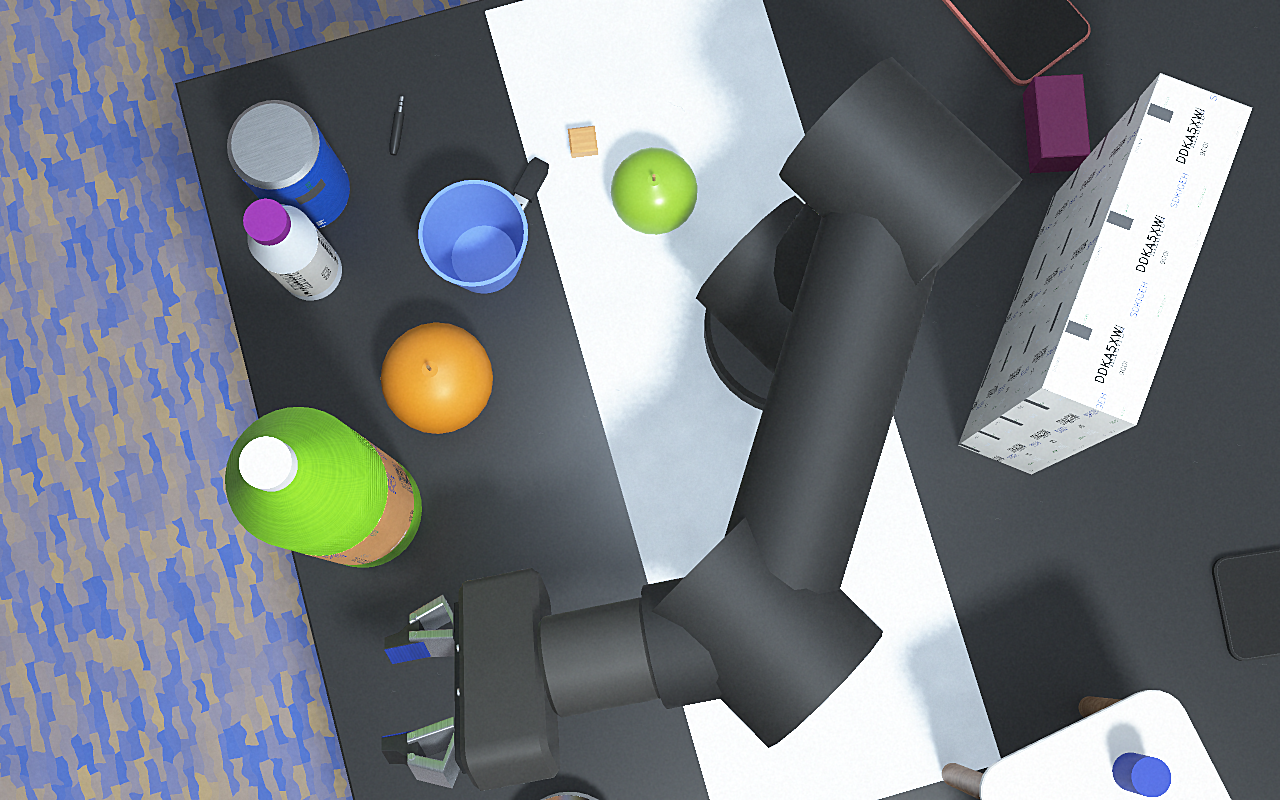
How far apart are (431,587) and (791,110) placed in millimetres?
464

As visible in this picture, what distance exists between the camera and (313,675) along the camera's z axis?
183.4 centimetres

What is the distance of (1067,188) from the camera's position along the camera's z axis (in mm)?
1191

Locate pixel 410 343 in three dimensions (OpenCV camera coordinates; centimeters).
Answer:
(-16.7, -4.1, 117.2)

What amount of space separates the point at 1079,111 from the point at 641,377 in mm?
389

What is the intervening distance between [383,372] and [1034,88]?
53.8cm

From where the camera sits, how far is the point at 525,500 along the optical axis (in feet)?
4.014

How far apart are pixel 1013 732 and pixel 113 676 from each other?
3.577 ft

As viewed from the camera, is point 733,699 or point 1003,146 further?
point 1003,146

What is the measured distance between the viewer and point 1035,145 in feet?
4.051

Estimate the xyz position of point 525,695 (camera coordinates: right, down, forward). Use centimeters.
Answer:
(-7.1, 18.2, 99.2)

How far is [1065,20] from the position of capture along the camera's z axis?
1268 mm

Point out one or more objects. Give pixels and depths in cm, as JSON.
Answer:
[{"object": "block", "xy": [583, 141], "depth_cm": 125.0}]

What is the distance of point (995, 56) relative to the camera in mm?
1265

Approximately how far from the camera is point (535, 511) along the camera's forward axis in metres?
1.222

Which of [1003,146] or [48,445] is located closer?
[1003,146]

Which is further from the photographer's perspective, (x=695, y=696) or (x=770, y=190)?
(x=770, y=190)

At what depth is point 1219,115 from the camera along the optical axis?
3.216ft
